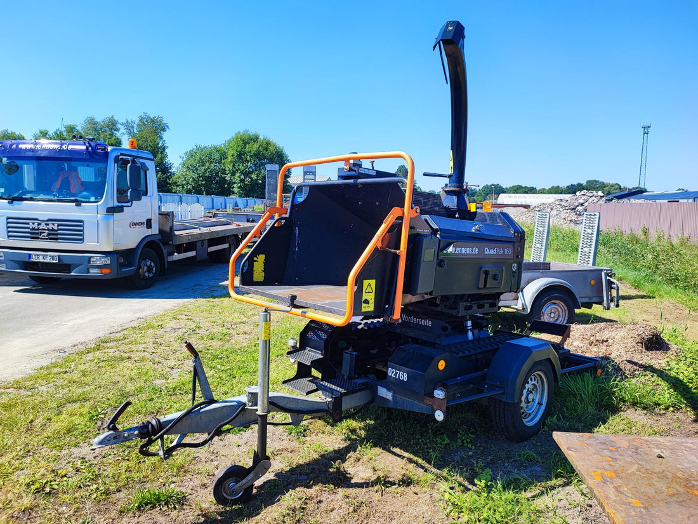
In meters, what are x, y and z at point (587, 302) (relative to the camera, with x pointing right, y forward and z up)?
(3.97, 8.12, -0.67)

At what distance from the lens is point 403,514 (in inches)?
121

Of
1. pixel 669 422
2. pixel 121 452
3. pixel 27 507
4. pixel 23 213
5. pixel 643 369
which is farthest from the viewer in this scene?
pixel 23 213

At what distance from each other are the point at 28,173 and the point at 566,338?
31.7 ft

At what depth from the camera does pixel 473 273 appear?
3.95 metres

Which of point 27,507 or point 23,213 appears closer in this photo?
point 27,507

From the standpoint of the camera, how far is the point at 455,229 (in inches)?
149

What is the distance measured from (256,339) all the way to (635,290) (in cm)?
1036

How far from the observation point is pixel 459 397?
3742mm

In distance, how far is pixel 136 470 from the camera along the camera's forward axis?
3410mm

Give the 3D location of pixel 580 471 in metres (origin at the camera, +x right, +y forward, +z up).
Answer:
(1.23, 2.60, -1.12)

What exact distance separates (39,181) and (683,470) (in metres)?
10.4

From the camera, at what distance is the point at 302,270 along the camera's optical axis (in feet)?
14.7

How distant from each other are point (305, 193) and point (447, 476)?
8.55 feet

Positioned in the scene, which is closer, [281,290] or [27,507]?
[27,507]

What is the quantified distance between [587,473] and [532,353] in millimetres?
1516

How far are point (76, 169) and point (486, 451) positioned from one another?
29.2 feet

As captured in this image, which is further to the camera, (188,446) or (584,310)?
(584,310)

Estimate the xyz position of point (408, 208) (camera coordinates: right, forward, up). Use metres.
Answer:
(0.40, 3.23, 0.36)

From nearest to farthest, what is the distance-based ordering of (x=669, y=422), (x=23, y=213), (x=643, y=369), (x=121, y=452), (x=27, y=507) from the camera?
(x=27, y=507)
(x=121, y=452)
(x=669, y=422)
(x=643, y=369)
(x=23, y=213)

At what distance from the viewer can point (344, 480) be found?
3439 millimetres

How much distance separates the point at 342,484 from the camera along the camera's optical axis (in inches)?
133

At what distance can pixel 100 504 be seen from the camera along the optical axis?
3.05 meters
